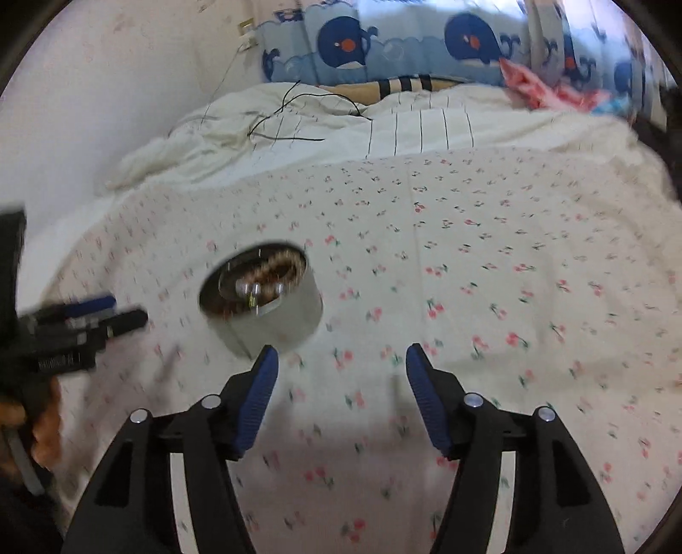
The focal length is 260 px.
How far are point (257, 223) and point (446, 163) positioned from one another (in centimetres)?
29.6

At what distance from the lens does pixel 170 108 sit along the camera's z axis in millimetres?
652

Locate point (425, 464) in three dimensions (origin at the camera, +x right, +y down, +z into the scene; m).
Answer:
(0.047, 0.100, 0.117)

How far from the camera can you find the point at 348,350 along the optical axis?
180 mm

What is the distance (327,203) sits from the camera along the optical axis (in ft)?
1.134

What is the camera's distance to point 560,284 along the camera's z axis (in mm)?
161

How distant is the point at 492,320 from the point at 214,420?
0.177 meters

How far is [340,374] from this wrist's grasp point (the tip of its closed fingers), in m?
0.045

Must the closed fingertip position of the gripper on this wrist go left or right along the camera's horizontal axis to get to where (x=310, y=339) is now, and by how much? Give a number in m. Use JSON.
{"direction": "left", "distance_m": 0.026}

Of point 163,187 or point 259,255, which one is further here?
point 163,187

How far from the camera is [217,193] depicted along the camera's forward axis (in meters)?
0.501

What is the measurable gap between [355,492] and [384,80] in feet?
3.456

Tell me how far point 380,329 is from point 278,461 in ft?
0.382

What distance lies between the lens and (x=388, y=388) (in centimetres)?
15.4

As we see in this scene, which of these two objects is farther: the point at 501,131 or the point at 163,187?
the point at 163,187

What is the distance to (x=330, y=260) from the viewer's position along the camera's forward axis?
0.876 feet

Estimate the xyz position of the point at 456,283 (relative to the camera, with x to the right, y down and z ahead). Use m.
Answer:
(0.092, -0.002, 0.199)

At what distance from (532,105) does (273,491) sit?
96.5 centimetres

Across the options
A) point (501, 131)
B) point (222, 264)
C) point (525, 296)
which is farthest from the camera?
point (501, 131)

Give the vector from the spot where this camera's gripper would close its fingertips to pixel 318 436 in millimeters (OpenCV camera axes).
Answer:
(-16, 57, 15)

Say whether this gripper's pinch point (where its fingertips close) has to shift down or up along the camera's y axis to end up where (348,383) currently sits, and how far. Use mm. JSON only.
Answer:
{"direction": "down", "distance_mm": 27}

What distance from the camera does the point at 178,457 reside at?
140 millimetres

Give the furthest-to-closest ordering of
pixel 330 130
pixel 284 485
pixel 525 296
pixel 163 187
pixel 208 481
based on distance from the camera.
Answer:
pixel 330 130 > pixel 163 187 > pixel 525 296 > pixel 284 485 > pixel 208 481

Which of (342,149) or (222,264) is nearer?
(222,264)

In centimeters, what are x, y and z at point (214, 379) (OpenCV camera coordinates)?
(-10.5, 7.6, 18.6)

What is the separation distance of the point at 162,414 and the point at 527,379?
0.932ft

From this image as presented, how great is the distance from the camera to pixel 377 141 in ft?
1.628
